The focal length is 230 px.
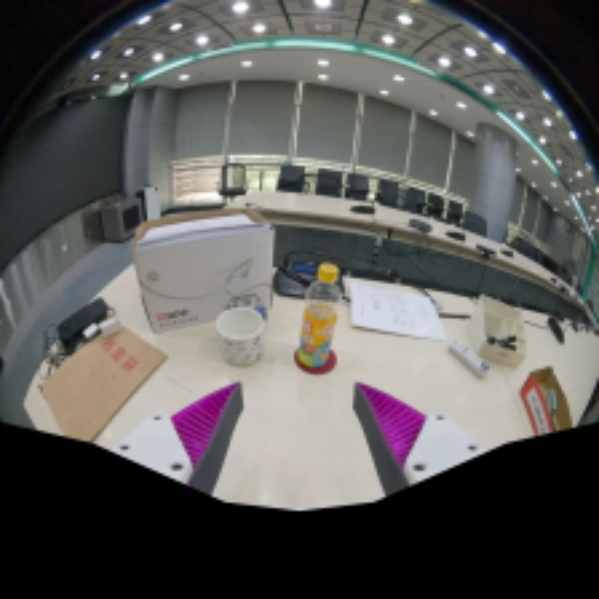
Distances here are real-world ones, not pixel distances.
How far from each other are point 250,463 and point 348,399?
0.709 ft

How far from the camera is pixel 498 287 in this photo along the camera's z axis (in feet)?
7.473

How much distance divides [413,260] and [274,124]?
4.070m

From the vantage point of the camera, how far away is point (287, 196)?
2.175 metres

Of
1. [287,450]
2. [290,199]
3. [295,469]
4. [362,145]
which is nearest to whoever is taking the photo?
[295,469]

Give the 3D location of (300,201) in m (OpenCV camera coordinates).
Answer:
(0.009, -0.880, 2.000)

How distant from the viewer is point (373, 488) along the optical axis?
0.256m

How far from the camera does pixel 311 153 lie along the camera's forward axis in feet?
14.203

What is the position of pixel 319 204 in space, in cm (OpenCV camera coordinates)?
(17.6, -84.0, 196.6)

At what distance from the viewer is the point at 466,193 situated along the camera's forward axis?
4930 millimetres

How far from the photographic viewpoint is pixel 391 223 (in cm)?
167.6

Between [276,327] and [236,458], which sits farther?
[276,327]

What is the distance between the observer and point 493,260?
1.620m

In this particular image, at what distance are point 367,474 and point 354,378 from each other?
0.208 m

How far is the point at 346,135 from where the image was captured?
4.122 meters

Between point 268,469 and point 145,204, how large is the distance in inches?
167.33

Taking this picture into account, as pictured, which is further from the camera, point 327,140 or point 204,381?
point 327,140

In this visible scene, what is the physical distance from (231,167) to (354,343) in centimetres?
488.9

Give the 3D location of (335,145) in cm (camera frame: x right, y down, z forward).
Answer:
(78.0, -333.6, 426.2)

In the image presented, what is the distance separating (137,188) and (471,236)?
526.8 cm

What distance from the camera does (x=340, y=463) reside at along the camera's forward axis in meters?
0.296

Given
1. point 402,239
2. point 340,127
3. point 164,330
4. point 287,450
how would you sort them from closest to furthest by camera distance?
point 287,450 → point 164,330 → point 402,239 → point 340,127

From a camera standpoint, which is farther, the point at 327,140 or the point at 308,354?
the point at 327,140
